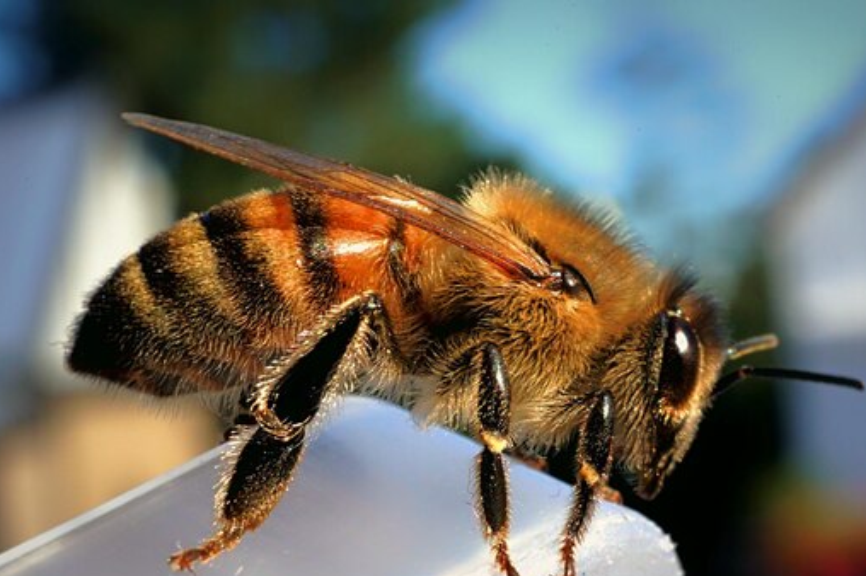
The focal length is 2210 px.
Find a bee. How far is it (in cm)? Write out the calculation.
Position in the image: (415, 333)
Edge pixels: (94, 292), (858, 387)
Apparent size = √((858 - 94)² + (387 - 292)²) = 770 px
Physical size ≈ 1.4 cm
Depth = focal length × physical size / apparent size = 2210 × 1.4 / 770 = 4.0 cm
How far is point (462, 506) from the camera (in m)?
0.033
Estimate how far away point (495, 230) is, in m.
0.042
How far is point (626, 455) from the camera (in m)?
0.041
